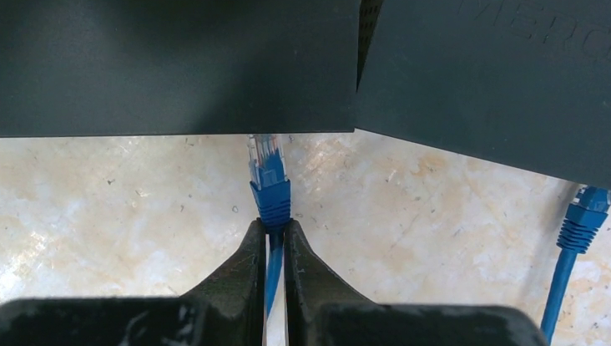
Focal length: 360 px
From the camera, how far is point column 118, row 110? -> 11 cm
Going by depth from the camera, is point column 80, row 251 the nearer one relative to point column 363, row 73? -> no
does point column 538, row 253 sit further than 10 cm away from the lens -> yes
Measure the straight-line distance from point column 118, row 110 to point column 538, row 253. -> 21 cm
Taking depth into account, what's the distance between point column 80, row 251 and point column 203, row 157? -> 7 cm
